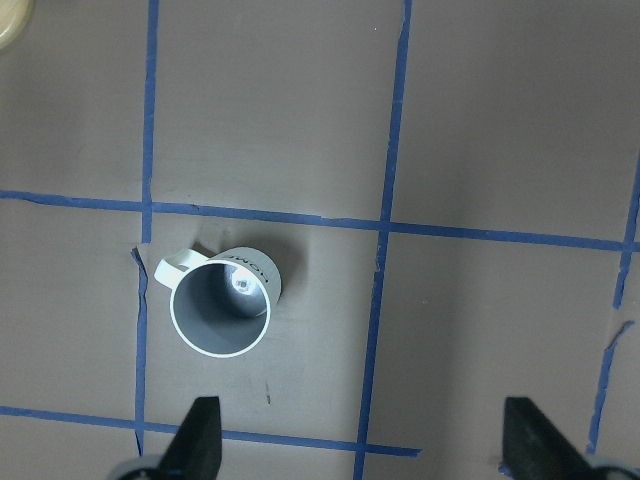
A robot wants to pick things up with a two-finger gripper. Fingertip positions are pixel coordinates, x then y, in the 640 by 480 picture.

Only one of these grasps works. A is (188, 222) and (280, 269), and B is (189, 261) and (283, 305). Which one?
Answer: B

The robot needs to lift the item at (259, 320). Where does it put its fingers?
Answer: [[175, 279], [248, 353]]

